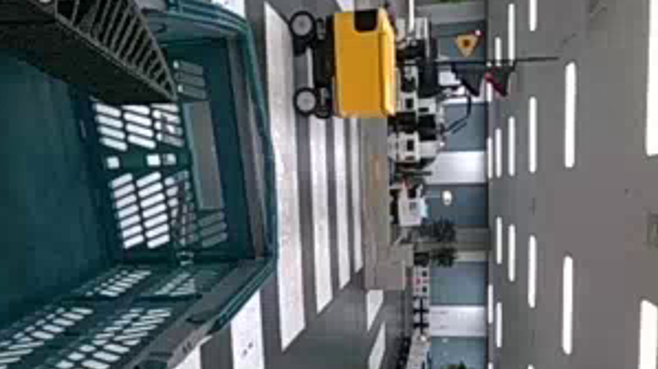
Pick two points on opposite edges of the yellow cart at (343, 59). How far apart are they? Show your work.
Actual size ≈ 69.0 cm
Edge pixels: (342, 15), (345, 116)
Apparent size = √((345 − 342)² + (116 − 15)²) = 101 px
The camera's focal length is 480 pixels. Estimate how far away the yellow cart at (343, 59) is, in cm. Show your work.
Depth = focal length × actual size ÷ apparent size = 480 × 69.0 ÷ 101 = 327.9 cm
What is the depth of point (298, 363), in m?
3.52
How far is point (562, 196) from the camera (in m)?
6.32
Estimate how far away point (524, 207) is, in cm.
875.2
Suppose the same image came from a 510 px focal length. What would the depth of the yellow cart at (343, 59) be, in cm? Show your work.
Depth = focal length × actual size ÷ apparent size = 510 × 69.0 ÷ 101 = 348.4 cm
